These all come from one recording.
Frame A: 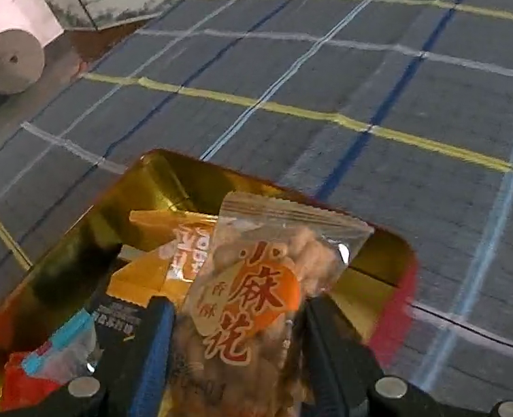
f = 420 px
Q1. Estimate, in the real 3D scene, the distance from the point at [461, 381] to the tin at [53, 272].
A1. ~8.8 in

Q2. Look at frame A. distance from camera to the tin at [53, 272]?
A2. ~8.9 in

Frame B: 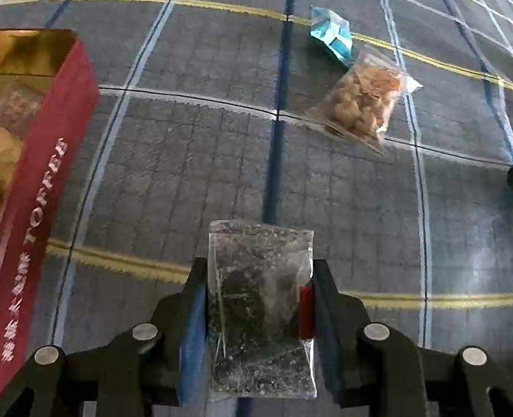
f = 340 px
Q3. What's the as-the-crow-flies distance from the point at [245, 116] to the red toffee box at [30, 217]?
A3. ~5.5 in

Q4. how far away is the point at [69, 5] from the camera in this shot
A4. ~9.0 in

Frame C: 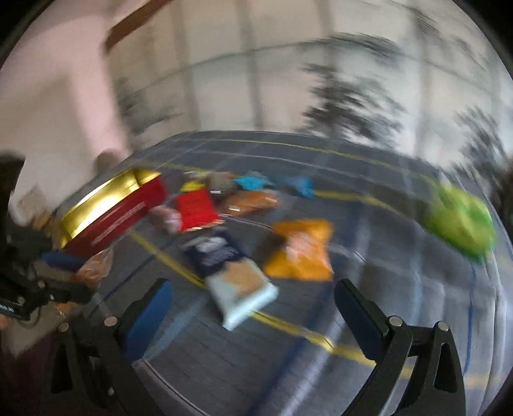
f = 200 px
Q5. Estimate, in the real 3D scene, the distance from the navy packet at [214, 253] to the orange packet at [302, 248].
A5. ~3.7 in

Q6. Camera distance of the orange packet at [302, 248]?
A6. ~7.5 in

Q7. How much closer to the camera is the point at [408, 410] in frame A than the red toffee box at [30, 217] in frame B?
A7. 2.7 in

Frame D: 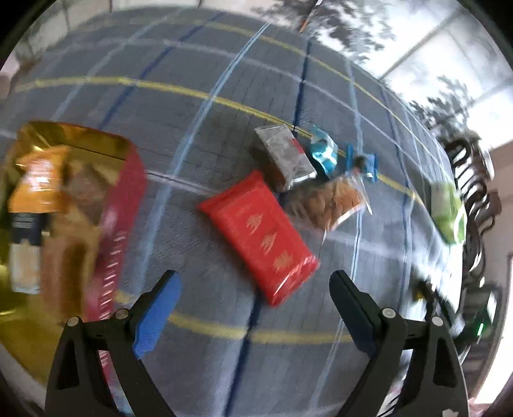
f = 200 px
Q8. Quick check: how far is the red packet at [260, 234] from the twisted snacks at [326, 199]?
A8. ~2.9 in

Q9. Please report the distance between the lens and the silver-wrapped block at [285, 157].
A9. ~6.6 in

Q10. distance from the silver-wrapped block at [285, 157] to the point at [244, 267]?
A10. ~4.0 in

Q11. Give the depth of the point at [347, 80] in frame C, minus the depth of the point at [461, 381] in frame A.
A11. 21.0 in

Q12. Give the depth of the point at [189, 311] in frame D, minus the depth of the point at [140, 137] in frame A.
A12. -8.7 in

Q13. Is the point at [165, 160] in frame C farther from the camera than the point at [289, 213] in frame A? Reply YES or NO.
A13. YES

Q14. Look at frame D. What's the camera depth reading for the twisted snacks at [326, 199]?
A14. ~7.1 in

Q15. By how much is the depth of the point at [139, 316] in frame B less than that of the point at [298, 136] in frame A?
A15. 5.7 in

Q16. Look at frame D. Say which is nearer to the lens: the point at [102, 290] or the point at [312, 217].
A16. The point at [102, 290]

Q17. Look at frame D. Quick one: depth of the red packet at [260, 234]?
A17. ~6.2 in

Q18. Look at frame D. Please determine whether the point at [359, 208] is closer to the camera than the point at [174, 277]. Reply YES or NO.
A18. NO

